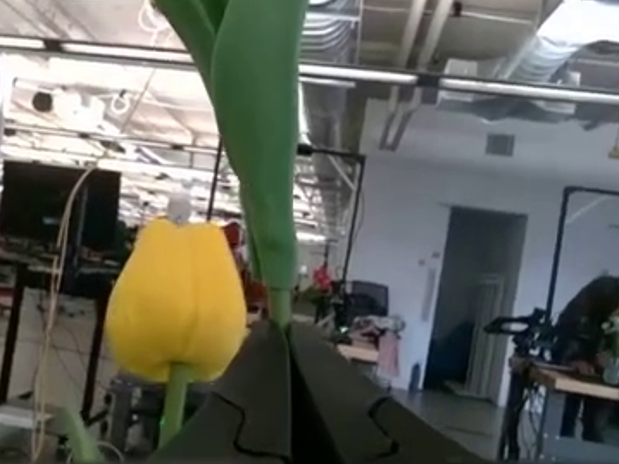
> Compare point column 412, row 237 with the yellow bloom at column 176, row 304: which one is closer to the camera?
Should be the yellow bloom at column 176, row 304.
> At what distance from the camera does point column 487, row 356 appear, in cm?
Looks like 533.3 centimetres.
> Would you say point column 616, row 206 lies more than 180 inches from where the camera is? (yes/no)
no
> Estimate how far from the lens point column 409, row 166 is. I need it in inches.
Somewhere near 207.0 inches.
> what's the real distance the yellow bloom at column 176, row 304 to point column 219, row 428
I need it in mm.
Best guess: 80 millimetres.
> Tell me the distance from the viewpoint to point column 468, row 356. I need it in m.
Looks like 5.348 metres.
